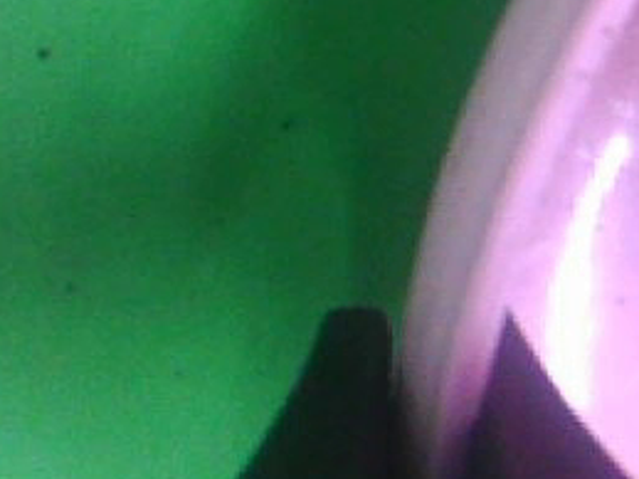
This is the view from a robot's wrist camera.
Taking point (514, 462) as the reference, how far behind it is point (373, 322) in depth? The depth of point (373, 322) exceeds that of point (514, 462) by 2.4 cm.
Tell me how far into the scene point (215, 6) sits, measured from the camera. Along the camera's viewing axis, point (215, 6) is 11.4 cm out.
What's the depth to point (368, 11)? The estimated depth of point (368, 11) from the camera is 11.8 cm.
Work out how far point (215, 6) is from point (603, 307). The distance from point (215, 6) to point (603, 307) is 5.0 cm.
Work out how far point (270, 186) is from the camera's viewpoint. Along the camera's viewing axis, point (270, 186) is 12.5 cm out.
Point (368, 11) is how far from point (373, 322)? From point (373, 322) to point (368, 11) it is 3.0 cm.
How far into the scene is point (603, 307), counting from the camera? From where the picture was taken, point (603, 307) is about 12.8 cm away.
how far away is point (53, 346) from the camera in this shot Point (53, 346) sits 12.8 cm from the camera.
